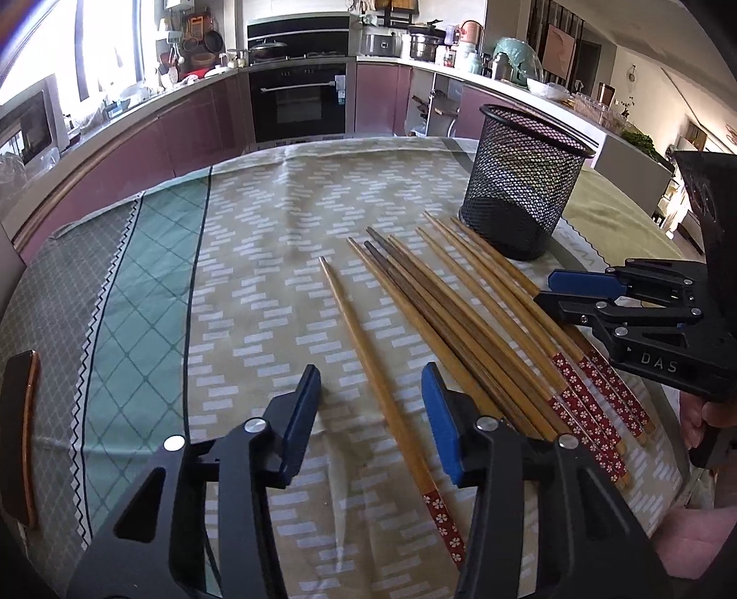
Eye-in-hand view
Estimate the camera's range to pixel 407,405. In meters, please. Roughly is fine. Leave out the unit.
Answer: 0.12
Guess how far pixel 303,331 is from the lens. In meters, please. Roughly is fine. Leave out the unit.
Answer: 0.14
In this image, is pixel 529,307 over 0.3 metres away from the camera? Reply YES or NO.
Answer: NO
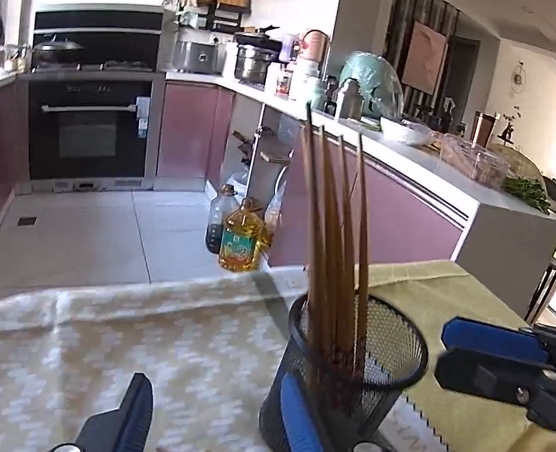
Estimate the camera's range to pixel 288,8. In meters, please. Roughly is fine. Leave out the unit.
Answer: 2.03
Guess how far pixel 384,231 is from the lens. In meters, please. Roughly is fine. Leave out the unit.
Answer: 0.99
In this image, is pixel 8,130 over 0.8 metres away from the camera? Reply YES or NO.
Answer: YES
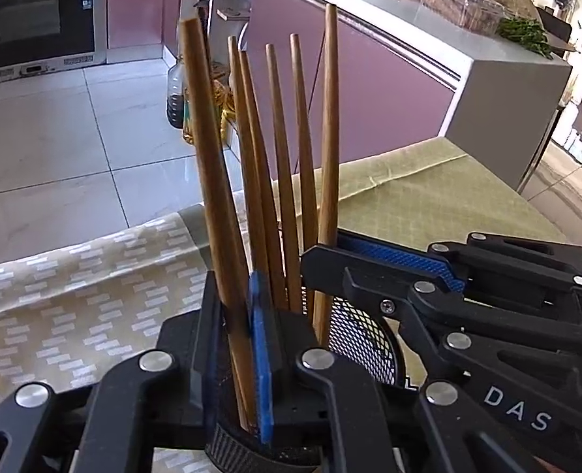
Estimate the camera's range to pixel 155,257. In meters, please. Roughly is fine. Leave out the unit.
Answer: 0.28
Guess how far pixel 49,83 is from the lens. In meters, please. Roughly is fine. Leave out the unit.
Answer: 1.75
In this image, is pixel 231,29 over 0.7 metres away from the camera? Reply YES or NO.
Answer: YES
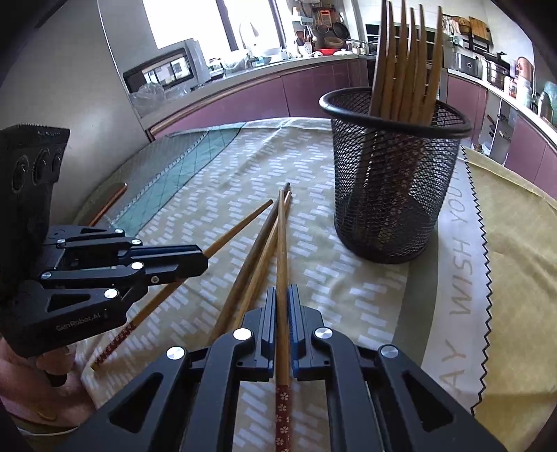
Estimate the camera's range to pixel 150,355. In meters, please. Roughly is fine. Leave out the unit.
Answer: 0.12
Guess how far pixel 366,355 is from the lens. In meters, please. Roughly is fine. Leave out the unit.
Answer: 0.07
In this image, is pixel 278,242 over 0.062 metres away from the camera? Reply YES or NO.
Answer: YES
